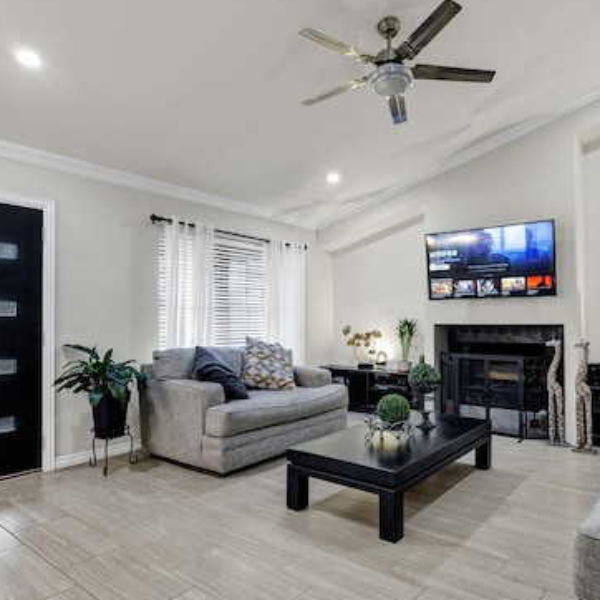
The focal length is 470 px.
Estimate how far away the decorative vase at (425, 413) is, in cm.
338.1
